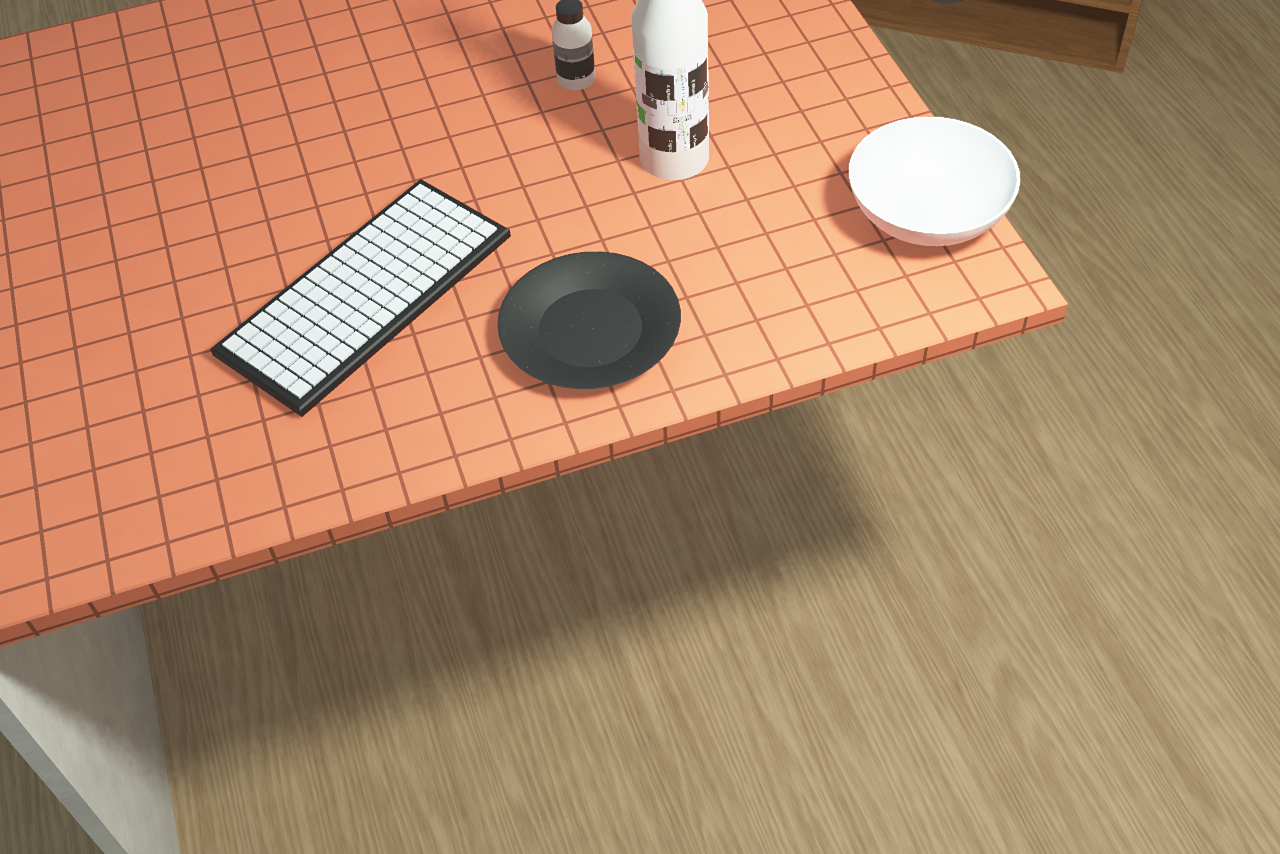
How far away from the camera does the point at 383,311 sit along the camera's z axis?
1.51 meters

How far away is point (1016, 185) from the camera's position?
1520 mm

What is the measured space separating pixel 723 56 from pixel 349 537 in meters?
0.74

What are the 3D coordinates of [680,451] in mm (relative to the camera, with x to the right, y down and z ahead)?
(62, 37, 2301)

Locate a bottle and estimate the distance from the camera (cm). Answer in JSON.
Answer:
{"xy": [573, 46], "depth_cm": 167.6}

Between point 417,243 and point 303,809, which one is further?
point 303,809

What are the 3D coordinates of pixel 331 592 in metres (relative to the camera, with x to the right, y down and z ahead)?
(-0.445, 0.239, 2.175)

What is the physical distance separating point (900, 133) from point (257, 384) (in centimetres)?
71.3

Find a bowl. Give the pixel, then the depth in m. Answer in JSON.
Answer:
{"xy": [933, 180], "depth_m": 1.601}

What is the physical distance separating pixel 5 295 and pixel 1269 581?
1675mm

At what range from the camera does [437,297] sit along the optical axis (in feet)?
5.02

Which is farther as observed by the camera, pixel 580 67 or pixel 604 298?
pixel 580 67

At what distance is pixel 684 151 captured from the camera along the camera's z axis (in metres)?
1.60

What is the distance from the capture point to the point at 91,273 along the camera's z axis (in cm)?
158.2

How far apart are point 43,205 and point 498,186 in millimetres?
499

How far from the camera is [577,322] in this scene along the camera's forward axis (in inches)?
59.18

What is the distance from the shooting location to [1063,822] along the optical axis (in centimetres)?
191.6

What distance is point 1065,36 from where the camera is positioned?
2832 millimetres

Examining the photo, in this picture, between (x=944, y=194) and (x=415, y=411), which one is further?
(x=944, y=194)
